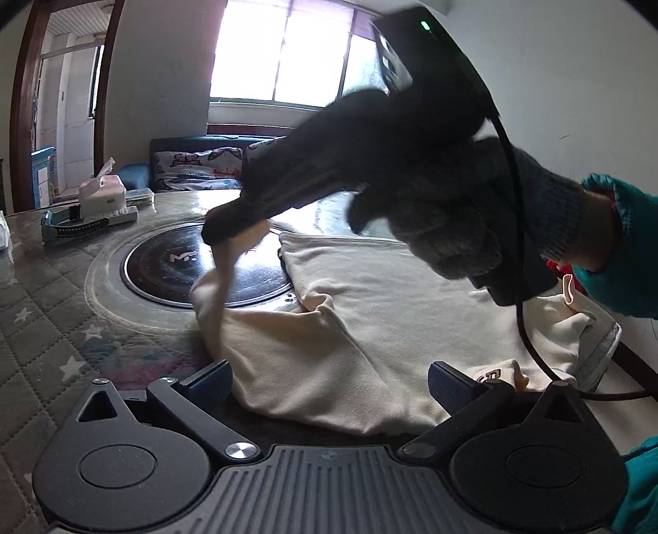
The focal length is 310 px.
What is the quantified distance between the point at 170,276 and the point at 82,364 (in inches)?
5.93

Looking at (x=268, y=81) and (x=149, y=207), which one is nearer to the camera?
(x=149, y=207)

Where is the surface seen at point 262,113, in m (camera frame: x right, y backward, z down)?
(-0.630, -2.455, -1.606)

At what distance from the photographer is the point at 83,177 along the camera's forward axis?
2374mm

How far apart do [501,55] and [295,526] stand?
2.97 m

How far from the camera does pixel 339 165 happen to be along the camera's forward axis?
13.2 centimetres

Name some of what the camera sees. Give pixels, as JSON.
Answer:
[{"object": "table", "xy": [49, 287]}]

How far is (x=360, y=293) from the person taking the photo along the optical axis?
31.3 cm

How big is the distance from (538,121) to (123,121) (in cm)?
297.4

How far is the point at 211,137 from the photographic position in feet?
5.92

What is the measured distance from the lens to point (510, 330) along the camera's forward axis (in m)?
0.29

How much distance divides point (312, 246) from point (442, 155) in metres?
0.28

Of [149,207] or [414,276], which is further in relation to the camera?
[149,207]

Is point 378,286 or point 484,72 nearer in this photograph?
point 378,286

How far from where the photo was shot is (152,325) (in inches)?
8.82

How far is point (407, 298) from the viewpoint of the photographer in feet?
1.05

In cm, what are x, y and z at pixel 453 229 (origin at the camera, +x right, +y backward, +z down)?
(5.9, -13.7, -2.8)

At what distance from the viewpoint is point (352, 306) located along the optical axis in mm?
290
